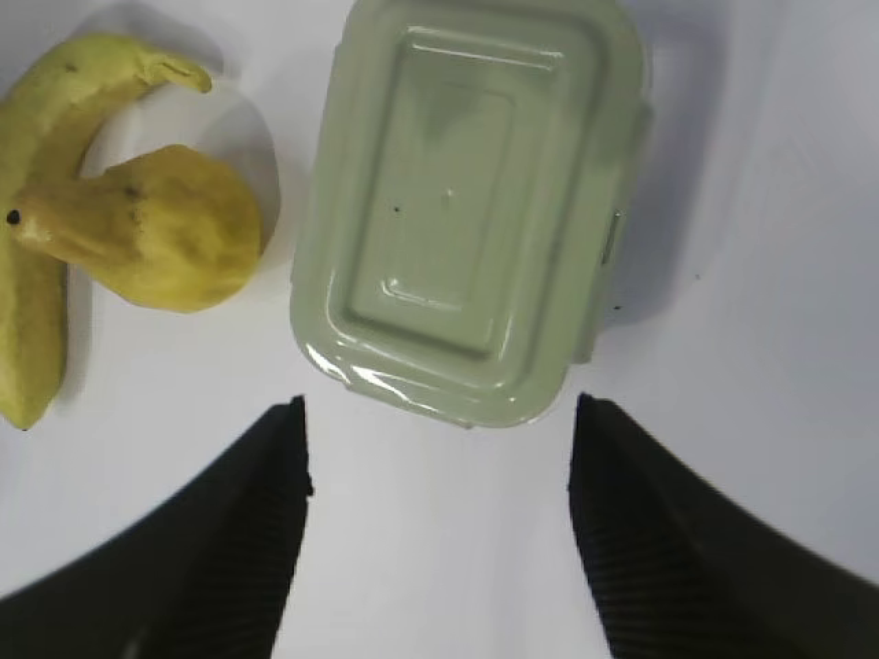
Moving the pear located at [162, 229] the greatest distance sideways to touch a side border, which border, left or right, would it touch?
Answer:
right
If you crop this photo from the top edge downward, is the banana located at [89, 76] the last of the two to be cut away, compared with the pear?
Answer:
no
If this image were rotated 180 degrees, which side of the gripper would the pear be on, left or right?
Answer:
right
